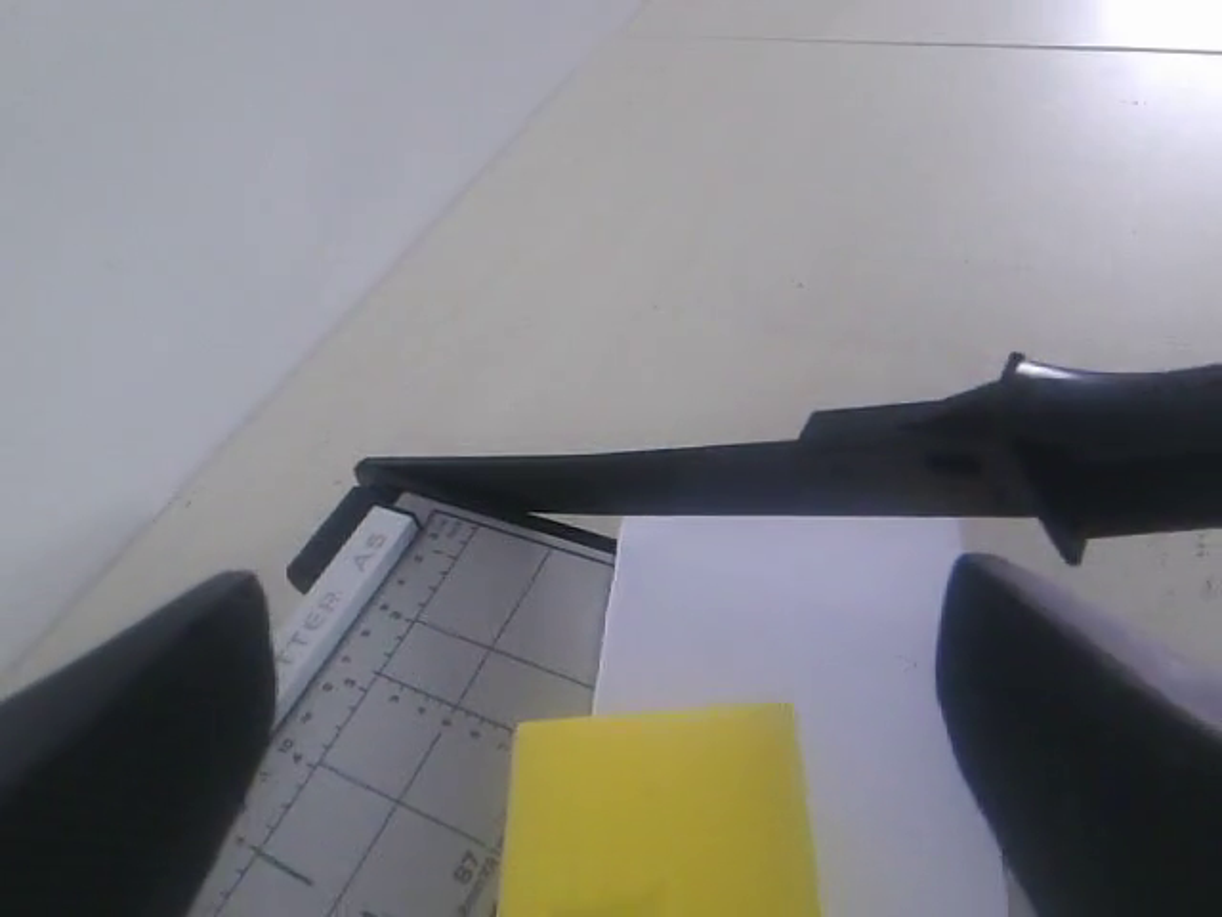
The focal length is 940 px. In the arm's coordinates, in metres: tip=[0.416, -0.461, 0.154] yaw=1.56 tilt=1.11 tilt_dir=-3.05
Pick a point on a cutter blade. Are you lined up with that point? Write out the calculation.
Cutter blade: at (688, 480)
Where the gripper would land if lowered vertically: (707, 876)
Gap right in the image ~ 0.000 m
Gap up in the image ~ 0.108 m
Image right, in the arm's axes = (cos(yaw), sin(yaw)) = (cos(1.56), sin(1.56)) = (0.011, 1.000)
Image up, in the arm's axes = (-sin(yaw), cos(yaw)) = (-1.000, 0.011)
Move = gap right * image right + gap up * image up = 0.000 * (0.011, 1.000) + 0.108 * (-1.000, 0.011) = (-0.108, 0.001) m
New position = tip + move = (0.416, -0.461) + (-0.108, 0.001) = (0.308, -0.460) m
Distance to move = sqrt((-0.108)**2 + 0.001**2) = 0.108 m
Lined up (within 0.02 m)? 0.108 >= 0.02, so no
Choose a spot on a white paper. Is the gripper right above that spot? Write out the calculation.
White paper: at (783, 633)
Where the gripper would land if lowered vertically: (707, 876)
Gap right in the image ~ 0.020 m
Gap up in the image ~ 0.082 m
Image right, in the arm's axes = (cos(yaw), sin(yaw)) = (cos(1.56), sin(1.56)) = (0.011, 1.000)
Image up, in the arm's axes = (-sin(yaw), cos(yaw)) = (-1.000, 0.011)
Move = gap right * image right + gap up * image up = 0.020 * (0.011, 1.000) + 0.082 * (-1.000, 0.011) = (-0.082, 0.021) m
New position = tip + move = (0.416, -0.461) + (-0.082, 0.021) = (0.334, -0.440) m
Distance to move = sqrt((-0.082)**2 + 0.021**2) = 0.085 m
Lined up (within 0.02 m)? 0.085 >= 0.02, so no
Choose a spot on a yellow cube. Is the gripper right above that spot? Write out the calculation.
Yellow cube: at (659, 812)
Where the gripper would land if lowered vertically: (707, 876)
Gap right in the image ~ -0.009 m
Gap up in the image ~ 0.013 m
Image right, in the arm's axes = (cos(yaw), sin(yaw)) = (cos(1.56), sin(1.56)) = (0.011, 1.000)
Image up, in the arm's axes = (-sin(yaw), cos(yaw)) = (-1.000, 0.011)
Move = gap right * image right + gap up * image up = -0.009 * (0.011, 1.000) + 0.013 * (-1.000, 0.011) = (-0.013, -0.009) m
New position = tip + move = (0.416, -0.461) + (-0.013, -0.009) = (0.403, -0.470) m
Distance to move = sqrt((-0.013)**2 + (-0.009)**2) = 0.016 m
Lined up (within 0.02 m)? 0.016 < 0.02, so yes
